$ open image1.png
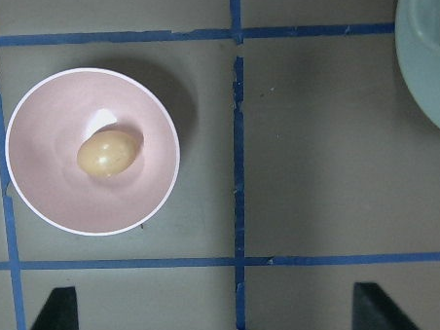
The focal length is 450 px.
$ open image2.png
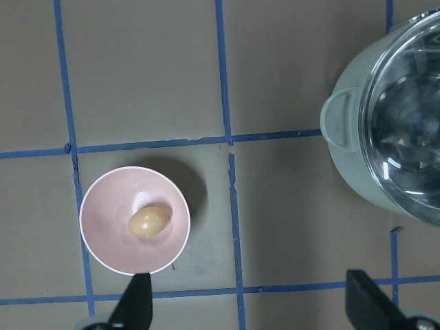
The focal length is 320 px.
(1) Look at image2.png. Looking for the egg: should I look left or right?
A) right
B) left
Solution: B) left
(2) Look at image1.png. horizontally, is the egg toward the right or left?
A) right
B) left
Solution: B) left
